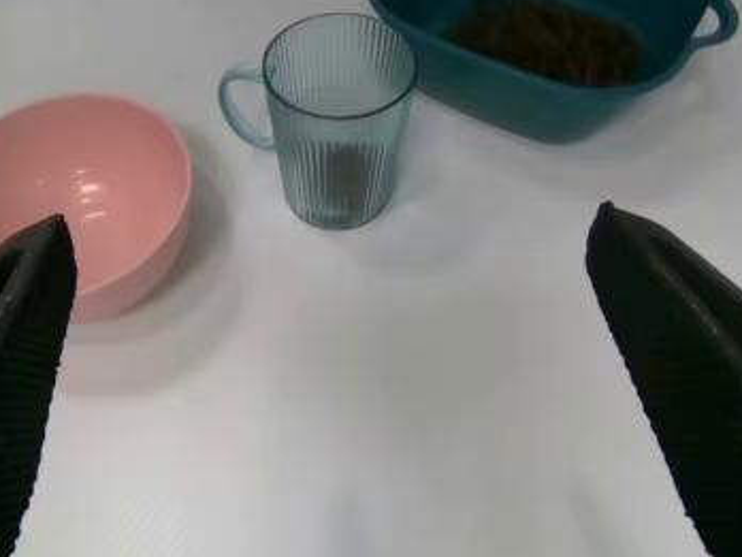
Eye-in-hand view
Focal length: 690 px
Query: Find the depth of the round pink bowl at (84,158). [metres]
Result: Estimated at 0.449 m.
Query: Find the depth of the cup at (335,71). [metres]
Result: Estimated at 0.416 m.
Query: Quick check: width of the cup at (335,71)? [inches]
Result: 3.7 in wide.
